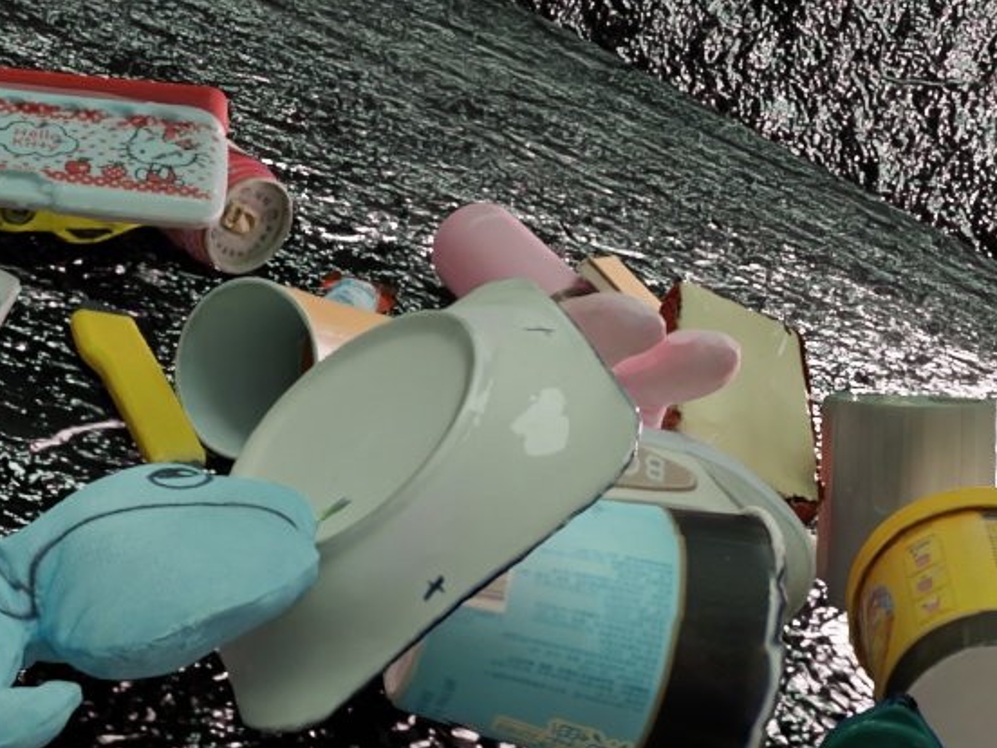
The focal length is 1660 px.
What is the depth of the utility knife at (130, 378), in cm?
72.2
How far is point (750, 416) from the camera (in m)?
0.835
